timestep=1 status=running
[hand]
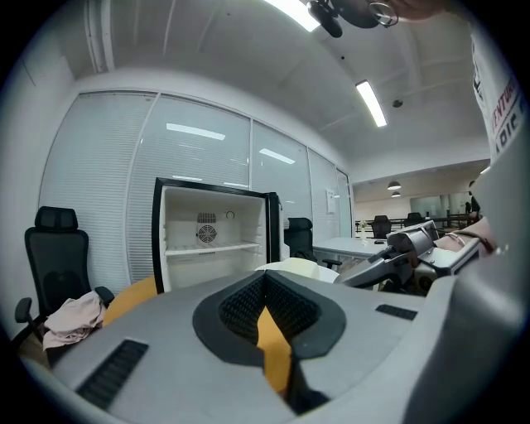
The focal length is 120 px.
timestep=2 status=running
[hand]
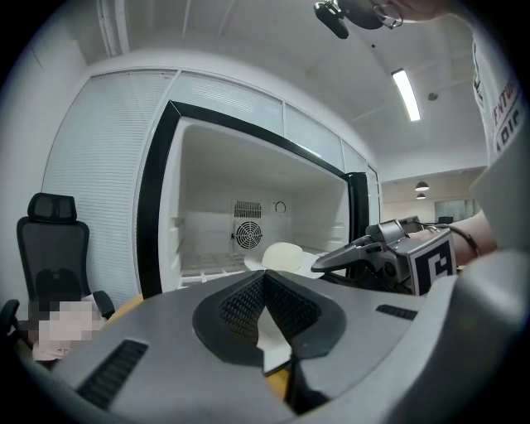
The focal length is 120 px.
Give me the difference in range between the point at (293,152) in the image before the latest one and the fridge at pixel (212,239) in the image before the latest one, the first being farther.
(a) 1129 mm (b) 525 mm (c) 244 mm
a
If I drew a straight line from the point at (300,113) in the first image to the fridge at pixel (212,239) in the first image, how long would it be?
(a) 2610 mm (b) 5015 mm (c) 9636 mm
a
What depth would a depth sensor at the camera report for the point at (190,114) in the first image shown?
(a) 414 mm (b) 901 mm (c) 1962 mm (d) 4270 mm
b
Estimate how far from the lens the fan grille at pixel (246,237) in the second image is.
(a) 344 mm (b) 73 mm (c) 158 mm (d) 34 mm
a
